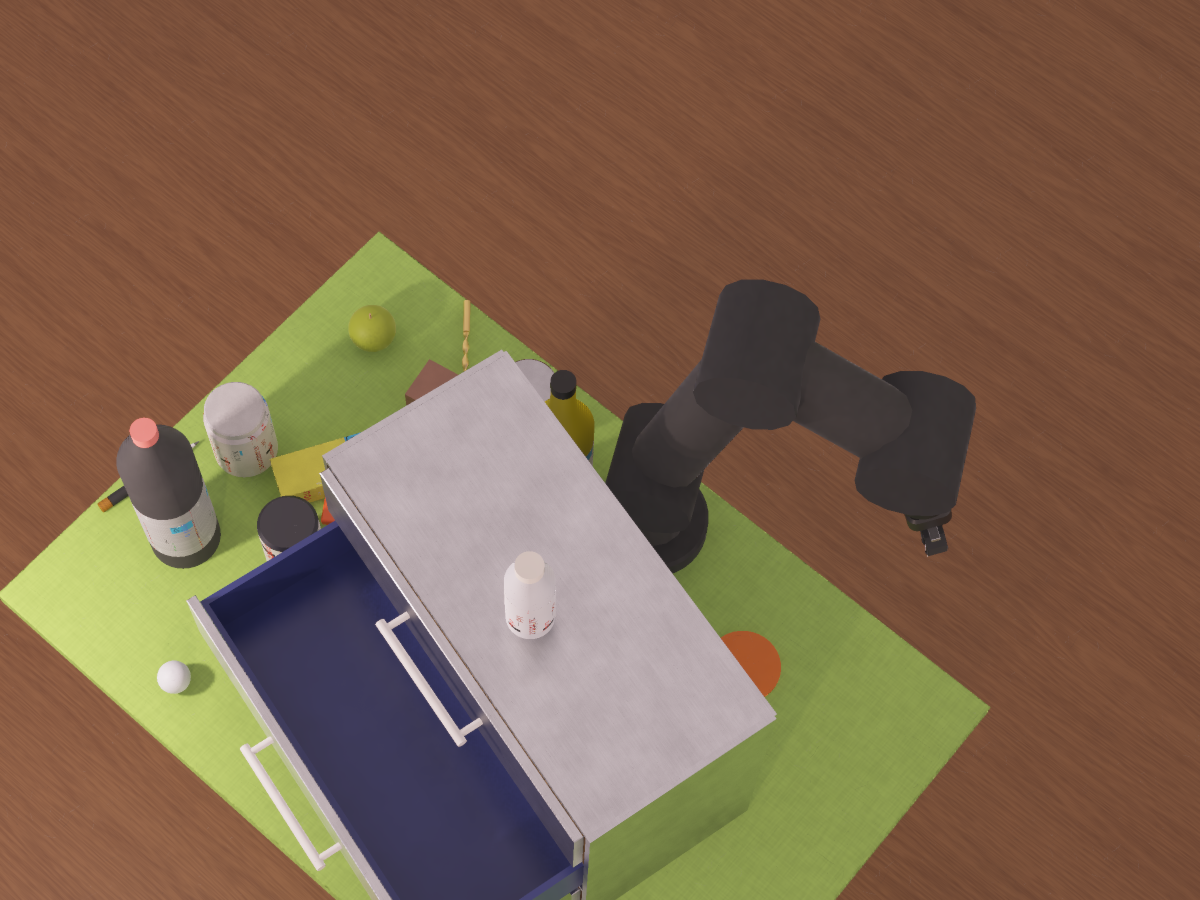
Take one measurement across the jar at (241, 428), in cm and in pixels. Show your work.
True size ≈ 7.9 cm
Endpoints: (209, 439), (271, 419)
Size in pixels = √((271 - 209)² + (439 - 419)²) = 65 px
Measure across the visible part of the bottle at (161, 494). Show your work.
True size ≈ 8.5 cm
Endpoints: (134, 506), (202, 477)
Size in pixels = √((202 - 134)² + (506 - 477)²) = 74 px
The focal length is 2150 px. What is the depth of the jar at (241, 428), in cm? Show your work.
Depth = focal length · true size / size in pixels = 2150 · 7.9 / 65 = 261.3 cm
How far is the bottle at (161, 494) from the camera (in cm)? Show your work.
Depth = focal length · true size / size in pixels = 2150 · 8.5 / 74 = 247.0 cm
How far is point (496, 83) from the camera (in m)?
4.036
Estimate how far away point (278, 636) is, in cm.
250.3
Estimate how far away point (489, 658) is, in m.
2.256
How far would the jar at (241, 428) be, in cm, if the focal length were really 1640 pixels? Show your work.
Depth = focal length · true size / size in pixels = 1640 · 7.9 / 65 = 199.3 cm
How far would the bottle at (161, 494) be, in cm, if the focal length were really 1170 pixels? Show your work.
Depth = focal length · true size / size in pixels = 1170 · 8.5 / 74 = 134.4 cm
